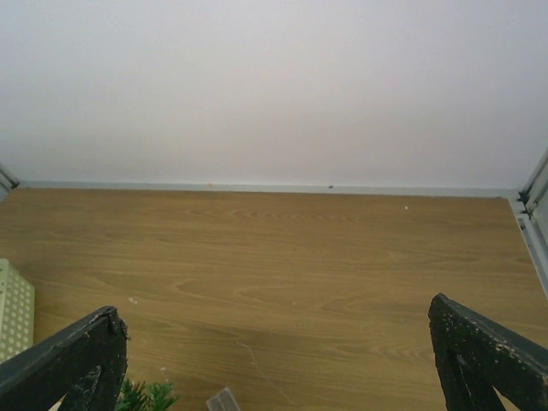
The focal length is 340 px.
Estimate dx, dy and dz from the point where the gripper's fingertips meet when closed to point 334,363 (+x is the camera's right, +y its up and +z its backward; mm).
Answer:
(81, -182, -362)

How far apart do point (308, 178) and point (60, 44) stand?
0.50 metres

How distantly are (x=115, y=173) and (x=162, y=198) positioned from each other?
15.5 cm

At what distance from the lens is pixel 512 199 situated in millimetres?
611

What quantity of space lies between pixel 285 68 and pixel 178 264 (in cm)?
38.1

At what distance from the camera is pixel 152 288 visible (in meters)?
0.58

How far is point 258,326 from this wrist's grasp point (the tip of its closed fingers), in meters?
0.44

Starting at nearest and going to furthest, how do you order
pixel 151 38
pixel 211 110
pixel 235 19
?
pixel 235 19
pixel 151 38
pixel 211 110

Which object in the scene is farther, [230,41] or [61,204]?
[61,204]

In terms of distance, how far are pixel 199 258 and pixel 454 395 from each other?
0.56 meters

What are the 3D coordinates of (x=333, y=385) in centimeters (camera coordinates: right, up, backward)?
(7.7, -23.6, -43.9)

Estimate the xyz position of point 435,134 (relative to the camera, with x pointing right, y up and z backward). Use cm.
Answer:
(27.4, 12.3, -57.0)

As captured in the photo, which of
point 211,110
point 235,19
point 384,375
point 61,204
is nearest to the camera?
point 384,375

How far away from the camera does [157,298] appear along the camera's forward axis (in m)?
0.56

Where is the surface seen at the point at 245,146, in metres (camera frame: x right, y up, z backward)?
(-0.059, 0.117, -0.658)

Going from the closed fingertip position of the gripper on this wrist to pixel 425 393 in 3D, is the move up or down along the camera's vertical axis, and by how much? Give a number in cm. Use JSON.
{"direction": "down", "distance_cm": 20.3}

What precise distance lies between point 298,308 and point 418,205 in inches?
11.65

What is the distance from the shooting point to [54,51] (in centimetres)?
56.2

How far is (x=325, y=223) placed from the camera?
2.037 ft

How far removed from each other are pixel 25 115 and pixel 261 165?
0.50 m

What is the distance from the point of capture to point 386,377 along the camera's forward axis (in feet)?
1.43

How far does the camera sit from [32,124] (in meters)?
0.70

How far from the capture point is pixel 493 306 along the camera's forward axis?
1.567 feet

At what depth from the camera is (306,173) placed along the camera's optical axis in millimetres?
686

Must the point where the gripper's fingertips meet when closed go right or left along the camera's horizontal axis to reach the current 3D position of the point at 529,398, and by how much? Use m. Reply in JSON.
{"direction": "right", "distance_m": 0.045}

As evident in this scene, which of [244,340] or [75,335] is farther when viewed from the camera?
[244,340]

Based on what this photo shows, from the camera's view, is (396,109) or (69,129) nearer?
(396,109)
